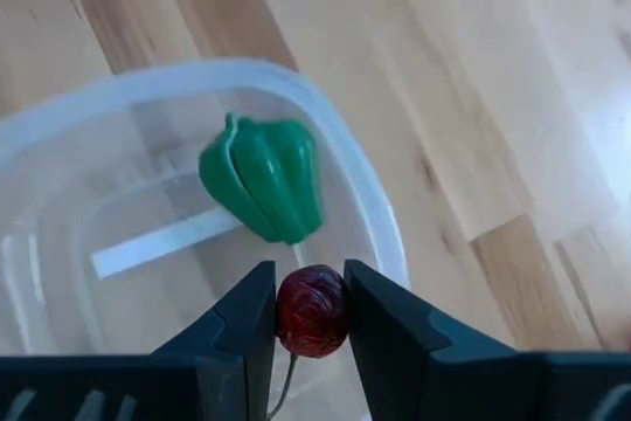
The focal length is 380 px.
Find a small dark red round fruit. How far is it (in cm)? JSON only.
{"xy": [313, 310], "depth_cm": 9.0}
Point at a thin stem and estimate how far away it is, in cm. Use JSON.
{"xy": [289, 377], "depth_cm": 18.0}
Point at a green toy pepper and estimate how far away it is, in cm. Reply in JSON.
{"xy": [262, 176], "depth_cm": 14.2}
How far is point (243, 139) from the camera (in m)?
0.14
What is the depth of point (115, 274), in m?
0.18
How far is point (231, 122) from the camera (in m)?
0.15
